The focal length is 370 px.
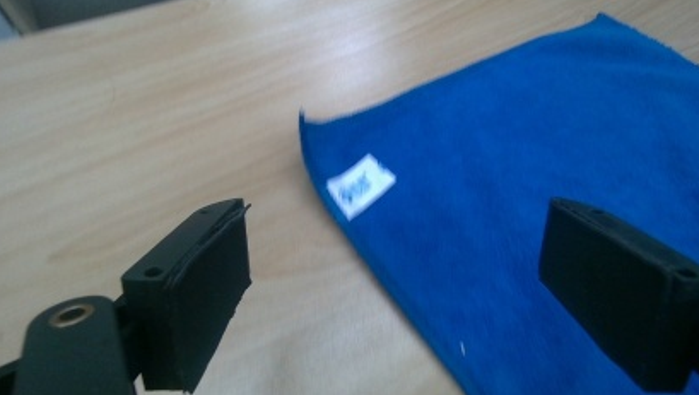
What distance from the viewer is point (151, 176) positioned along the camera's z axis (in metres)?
0.19

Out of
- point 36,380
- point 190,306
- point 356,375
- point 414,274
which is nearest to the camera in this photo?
point 36,380

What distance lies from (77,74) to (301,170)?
0.16 meters

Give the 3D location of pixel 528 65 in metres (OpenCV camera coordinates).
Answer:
(0.127, -0.093, 0.259)

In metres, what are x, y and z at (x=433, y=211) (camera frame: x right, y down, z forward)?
(0.042, 0.007, 0.185)

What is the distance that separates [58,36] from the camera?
0.827 feet

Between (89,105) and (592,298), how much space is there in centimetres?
25.9

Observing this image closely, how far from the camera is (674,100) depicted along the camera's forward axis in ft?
0.80

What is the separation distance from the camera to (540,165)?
20.6cm

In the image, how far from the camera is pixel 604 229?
0.08 metres

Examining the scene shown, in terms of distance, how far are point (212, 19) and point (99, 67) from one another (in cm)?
8.4

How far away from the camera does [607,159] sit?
21.1 cm

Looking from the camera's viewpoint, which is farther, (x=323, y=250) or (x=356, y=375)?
(x=323, y=250)

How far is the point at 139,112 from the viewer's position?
21.6 centimetres

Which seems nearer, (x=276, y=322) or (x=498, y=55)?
(x=276, y=322)

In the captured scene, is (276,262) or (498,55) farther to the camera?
(498,55)

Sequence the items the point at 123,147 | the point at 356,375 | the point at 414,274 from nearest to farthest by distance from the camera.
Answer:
the point at 356,375
the point at 414,274
the point at 123,147

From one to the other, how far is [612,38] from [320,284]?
0.961 ft

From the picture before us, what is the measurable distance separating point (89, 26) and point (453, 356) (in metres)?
0.31

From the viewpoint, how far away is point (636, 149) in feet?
0.71

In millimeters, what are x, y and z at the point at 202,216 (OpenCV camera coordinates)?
(-33, 4, 85)

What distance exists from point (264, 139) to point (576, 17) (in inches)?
11.02

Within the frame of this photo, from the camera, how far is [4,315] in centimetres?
14.9
